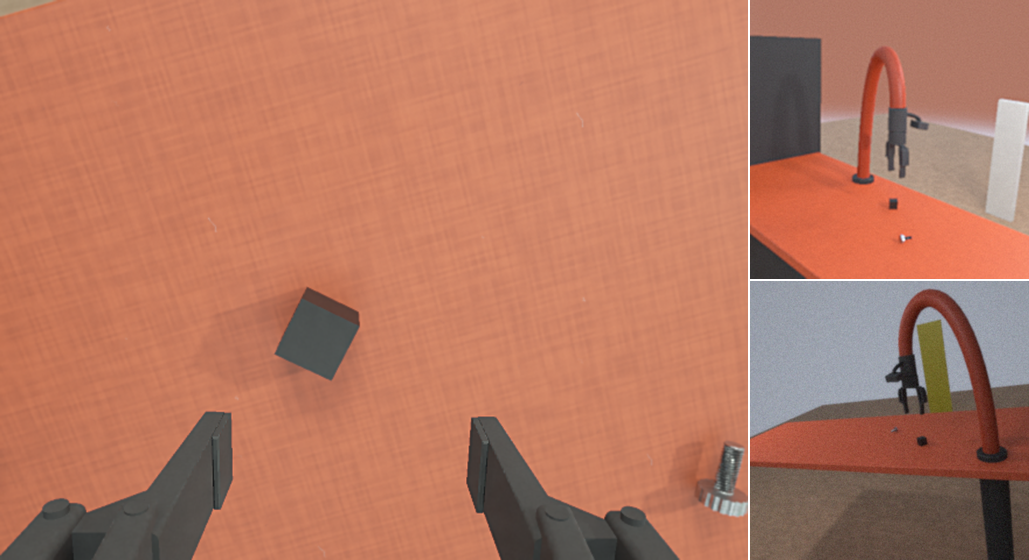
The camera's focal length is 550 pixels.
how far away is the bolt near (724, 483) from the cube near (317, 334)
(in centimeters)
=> Roughly 22.8 centimetres.
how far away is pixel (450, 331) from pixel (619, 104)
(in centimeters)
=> Roughly 13.9 centimetres.
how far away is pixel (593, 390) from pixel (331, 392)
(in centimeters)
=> Roughly 13.9 centimetres.
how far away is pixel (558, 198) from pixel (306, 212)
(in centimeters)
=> Roughly 12.6 centimetres.
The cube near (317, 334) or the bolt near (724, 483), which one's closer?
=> The cube is in front.
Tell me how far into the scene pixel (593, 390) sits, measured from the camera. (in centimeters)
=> That's 29.2 centimetres.
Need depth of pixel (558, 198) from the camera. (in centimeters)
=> 27.3 centimetres, roughly.
